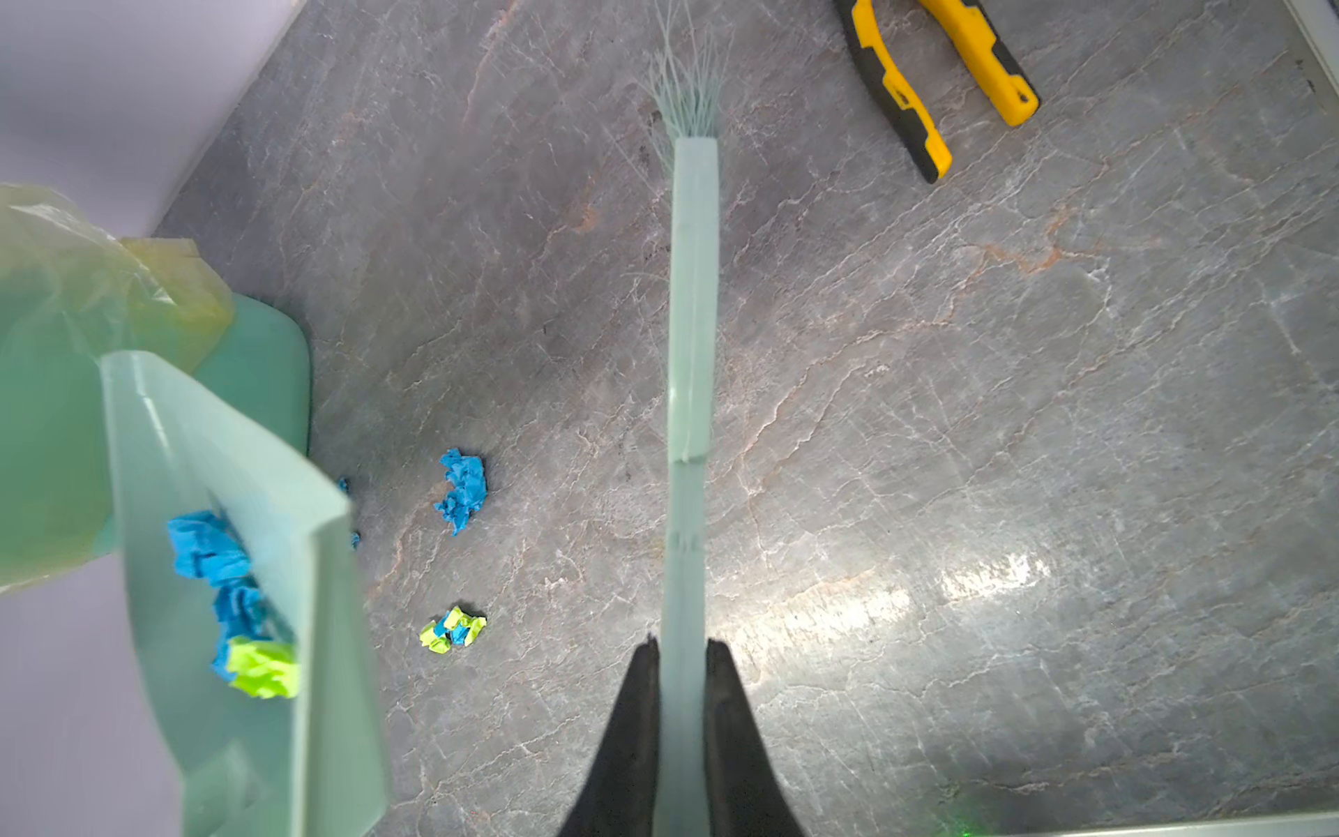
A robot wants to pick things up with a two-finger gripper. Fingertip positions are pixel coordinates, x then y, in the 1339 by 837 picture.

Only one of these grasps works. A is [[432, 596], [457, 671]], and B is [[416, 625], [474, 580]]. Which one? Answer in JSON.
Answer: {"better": "A", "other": "slips"}

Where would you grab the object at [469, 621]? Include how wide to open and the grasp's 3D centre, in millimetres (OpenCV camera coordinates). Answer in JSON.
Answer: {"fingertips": [[441, 594], [468, 659]], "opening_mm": 55, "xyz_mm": [-187, 175, 393]}

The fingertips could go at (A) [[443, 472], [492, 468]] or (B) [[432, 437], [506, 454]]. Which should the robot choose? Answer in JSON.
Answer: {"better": "A", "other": "slips"}

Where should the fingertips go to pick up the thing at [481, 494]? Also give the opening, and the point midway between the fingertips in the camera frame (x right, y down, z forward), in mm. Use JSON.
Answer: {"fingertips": [[435, 467], [500, 486]], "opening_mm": 70, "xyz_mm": [-168, 54, 373]}

